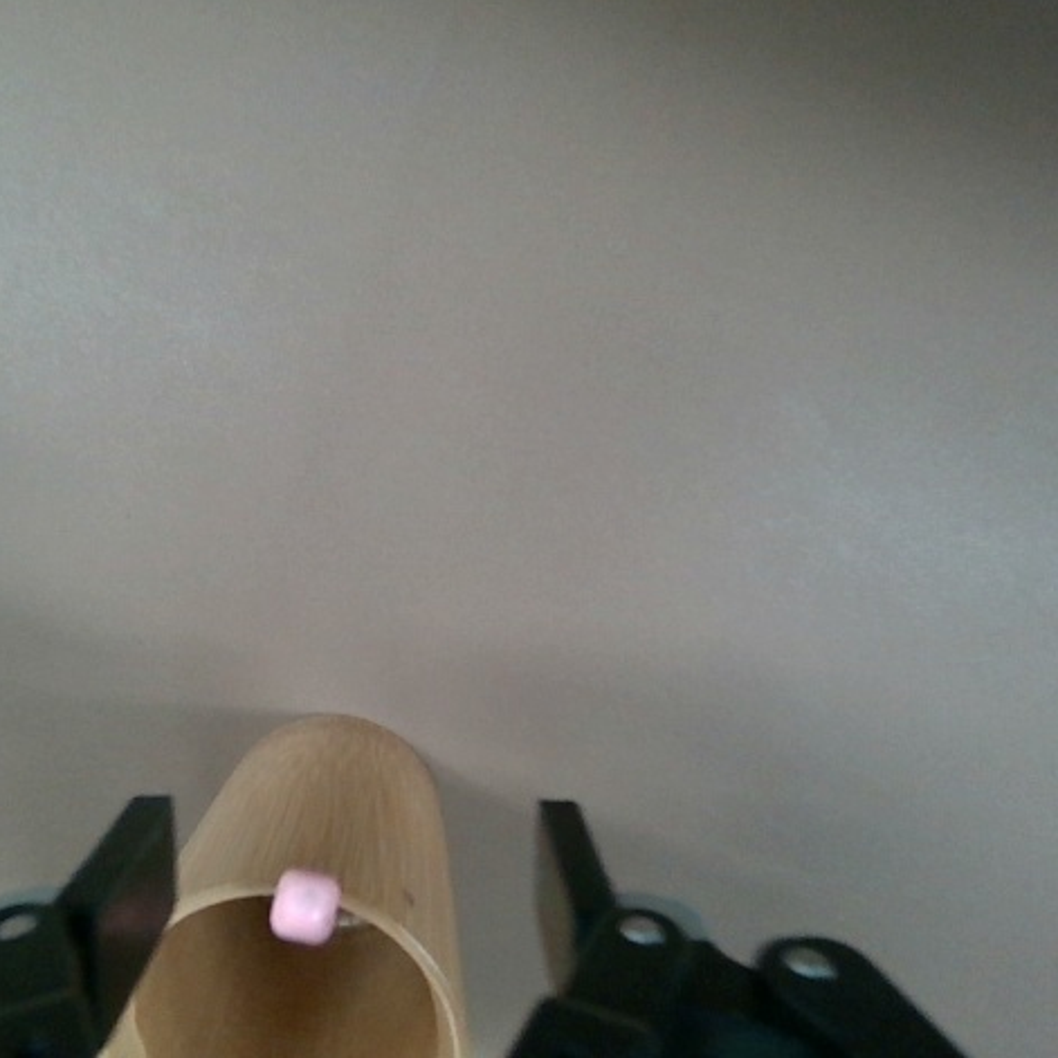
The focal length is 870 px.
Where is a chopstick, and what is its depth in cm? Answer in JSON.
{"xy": [306, 904], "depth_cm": 17.9}
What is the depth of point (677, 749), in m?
0.31
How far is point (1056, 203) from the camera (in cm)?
30.2
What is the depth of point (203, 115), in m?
0.29
